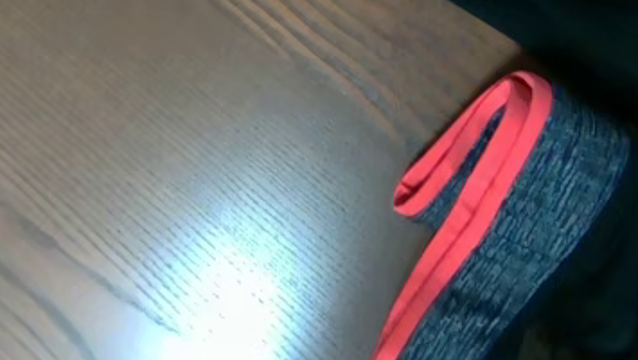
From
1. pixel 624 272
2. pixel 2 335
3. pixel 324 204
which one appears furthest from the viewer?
pixel 2 335

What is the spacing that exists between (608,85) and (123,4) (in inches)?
10.67

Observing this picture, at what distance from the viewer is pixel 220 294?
1.210 feet

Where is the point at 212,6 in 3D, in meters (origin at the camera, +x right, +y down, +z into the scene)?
(-0.063, -0.103, 0.338)

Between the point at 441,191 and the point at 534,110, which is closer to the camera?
the point at 534,110

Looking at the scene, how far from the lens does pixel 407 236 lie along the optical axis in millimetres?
348

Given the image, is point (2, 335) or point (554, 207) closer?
point (554, 207)

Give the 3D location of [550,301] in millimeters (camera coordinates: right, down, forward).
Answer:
(112, 59, 311)

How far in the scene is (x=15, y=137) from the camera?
1.210 feet

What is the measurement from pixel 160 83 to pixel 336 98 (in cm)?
10.9

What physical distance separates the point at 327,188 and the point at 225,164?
0.208 feet

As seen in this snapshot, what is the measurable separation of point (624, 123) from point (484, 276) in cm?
10.5

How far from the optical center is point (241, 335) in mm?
372

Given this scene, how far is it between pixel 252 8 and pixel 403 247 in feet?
0.537

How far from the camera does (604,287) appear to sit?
30.8cm

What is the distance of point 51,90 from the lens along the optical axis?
0.360m

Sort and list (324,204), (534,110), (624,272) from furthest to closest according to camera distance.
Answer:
1. (324,204)
2. (624,272)
3. (534,110)

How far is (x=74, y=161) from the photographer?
0.367 meters

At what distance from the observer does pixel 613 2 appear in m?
0.288

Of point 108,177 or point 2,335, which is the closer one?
point 108,177

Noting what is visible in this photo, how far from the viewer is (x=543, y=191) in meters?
0.285

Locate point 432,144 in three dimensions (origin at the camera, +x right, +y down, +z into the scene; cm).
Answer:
(6.1, -2.0, 33.7)

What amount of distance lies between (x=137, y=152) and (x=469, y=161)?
0.197 metres
